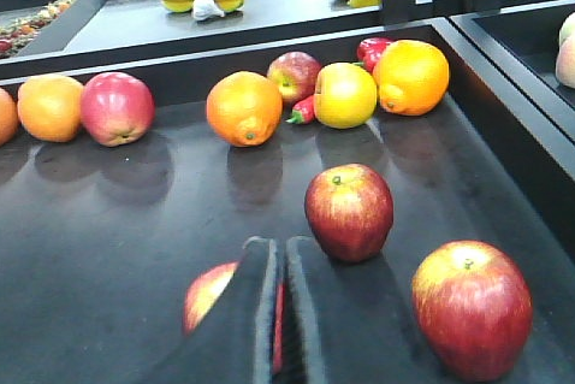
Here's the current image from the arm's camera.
**If the bright apple @ (470,296) were slid sideways to the farther side edge of the photo, which edge would it reach, right or left?**
left

**Say the bright apple @ (470,296) is blown rightward. Does it drift toward the middle or the edge of the image?**
the edge

**From the camera's view, is it false that the neighbour apple @ (348,198) is to the right of the gripper?**
no

**Which of the bright apple @ (470,296) or the neighbour apple @ (348,198) sits with a smaller gap to the image's lower border?**
the bright apple

